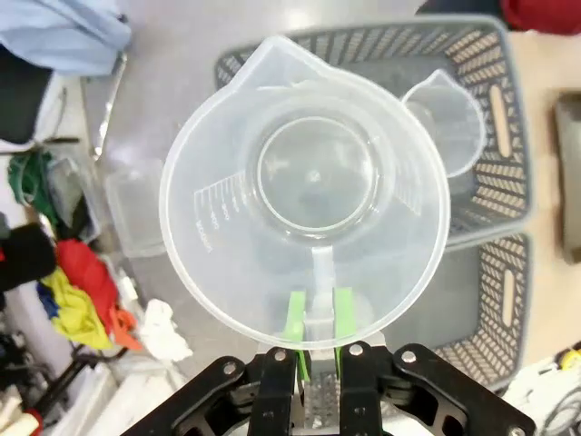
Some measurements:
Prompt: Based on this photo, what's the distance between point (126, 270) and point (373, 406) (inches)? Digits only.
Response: 60.3

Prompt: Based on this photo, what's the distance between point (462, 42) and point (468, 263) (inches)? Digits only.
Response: 12.0

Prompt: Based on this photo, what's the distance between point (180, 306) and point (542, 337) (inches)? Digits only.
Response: 54.5

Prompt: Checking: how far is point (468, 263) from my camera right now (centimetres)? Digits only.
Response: 43.3

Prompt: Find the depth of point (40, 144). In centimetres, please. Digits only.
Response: 114.2

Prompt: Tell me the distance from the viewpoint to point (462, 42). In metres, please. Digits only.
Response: 0.311

